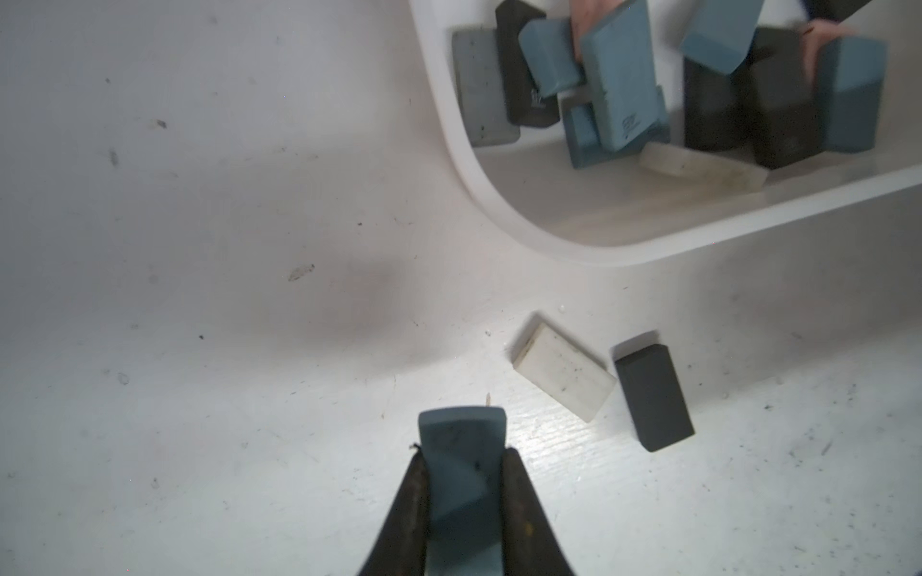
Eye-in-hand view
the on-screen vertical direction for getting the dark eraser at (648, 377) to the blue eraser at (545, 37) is up
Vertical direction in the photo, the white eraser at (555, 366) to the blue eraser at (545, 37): up.
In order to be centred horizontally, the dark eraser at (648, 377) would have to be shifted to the left.
